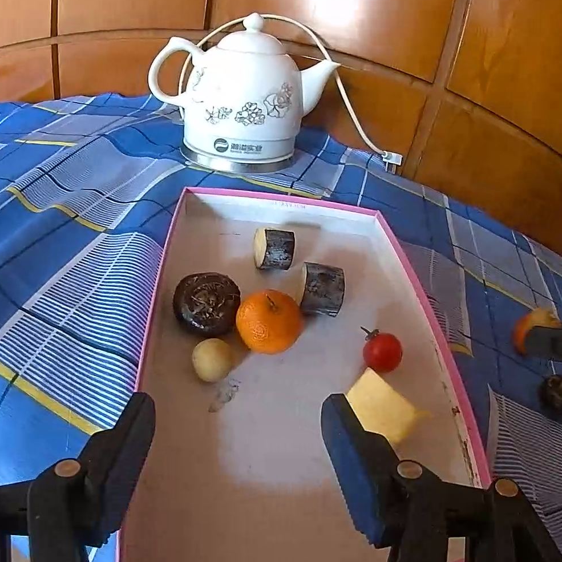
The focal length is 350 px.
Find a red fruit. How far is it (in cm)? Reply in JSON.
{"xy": [383, 353], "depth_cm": 20.5}
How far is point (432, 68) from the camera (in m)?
0.377
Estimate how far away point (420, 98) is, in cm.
42.0
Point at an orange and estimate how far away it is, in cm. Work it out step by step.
Location: (269, 319)
Edge pixels: (239, 334), (299, 309)
Size in pixels = √((299 - 239)² + (334 - 309)²) = 65 px
Actual size ≈ 3.8 cm
Distance = focal length · actual size / size in pixels = 350 · 3.8 / 65 = 20.5 cm
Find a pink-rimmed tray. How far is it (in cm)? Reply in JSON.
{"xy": [238, 518], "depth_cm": 14.7}
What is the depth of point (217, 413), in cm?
18.7
